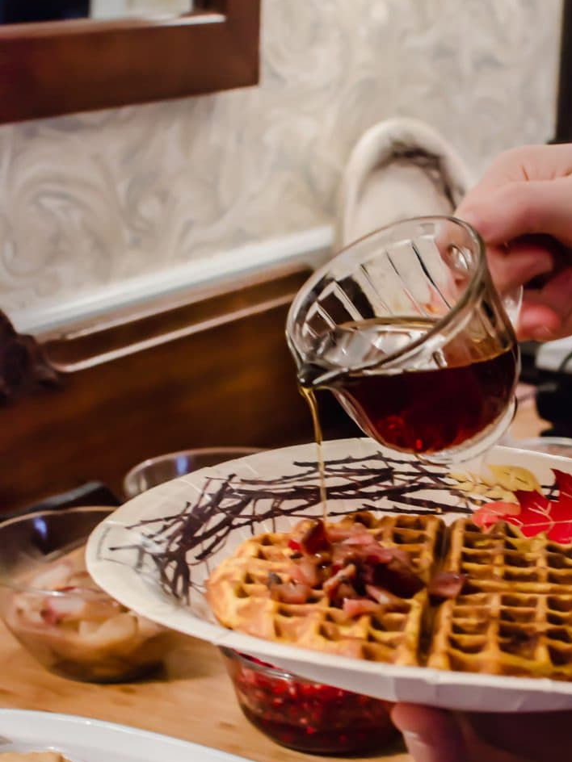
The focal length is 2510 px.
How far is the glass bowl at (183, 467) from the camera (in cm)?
137.3
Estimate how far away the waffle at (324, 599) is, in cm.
101.4
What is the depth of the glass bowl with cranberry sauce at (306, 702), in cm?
119.5
